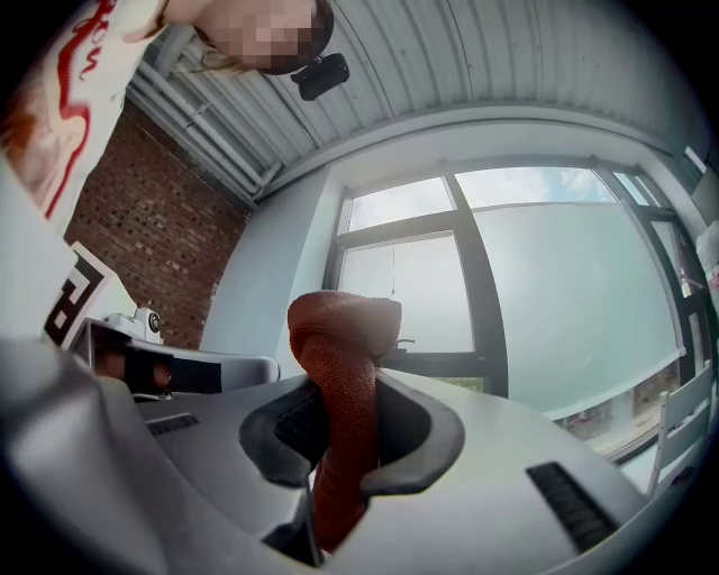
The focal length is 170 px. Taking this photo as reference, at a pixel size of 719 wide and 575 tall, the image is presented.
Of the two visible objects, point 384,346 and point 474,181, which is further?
point 474,181

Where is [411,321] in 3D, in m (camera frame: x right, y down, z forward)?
(0.301, 0.205, 0.892)

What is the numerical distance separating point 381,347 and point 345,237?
1.284 metres

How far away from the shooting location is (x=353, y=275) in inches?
47.67

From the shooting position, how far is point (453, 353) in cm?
71.3

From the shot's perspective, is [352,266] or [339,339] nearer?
[339,339]

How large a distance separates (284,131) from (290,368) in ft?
7.336

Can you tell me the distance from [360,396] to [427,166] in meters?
1.793

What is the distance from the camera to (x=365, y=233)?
123.0 cm

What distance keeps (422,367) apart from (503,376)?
349 mm

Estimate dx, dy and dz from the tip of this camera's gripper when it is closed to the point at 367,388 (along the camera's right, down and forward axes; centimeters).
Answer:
(1.3, 0.0, -2.7)

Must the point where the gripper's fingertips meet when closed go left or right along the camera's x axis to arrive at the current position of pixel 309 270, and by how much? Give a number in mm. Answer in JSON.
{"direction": "left", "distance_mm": 286}

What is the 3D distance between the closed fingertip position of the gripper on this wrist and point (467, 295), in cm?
87.8

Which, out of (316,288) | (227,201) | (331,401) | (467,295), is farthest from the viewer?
(227,201)

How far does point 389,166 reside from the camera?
54.22 inches

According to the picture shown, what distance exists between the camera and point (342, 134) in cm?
142.5

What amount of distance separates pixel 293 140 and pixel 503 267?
2.271m

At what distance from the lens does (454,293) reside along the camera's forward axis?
0.853 meters

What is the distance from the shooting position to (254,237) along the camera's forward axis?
1.517m

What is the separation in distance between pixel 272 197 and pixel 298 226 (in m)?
1.142

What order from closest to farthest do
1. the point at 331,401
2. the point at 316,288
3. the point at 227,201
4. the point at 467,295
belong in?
the point at 331,401
the point at 467,295
the point at 316,288
the point at 227,201

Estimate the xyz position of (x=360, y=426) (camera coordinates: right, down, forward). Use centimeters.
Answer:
(0.2, 7.1, 7.1)

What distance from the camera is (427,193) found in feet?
4.121

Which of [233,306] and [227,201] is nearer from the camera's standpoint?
[233,306]

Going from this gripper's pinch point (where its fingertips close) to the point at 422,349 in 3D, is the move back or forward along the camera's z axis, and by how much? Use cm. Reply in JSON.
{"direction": "forward", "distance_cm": 69.5}

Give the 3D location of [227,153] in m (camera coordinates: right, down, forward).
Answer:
(-1.309, -1.331, 1.222)

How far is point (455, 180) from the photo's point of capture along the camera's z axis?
3.447ft
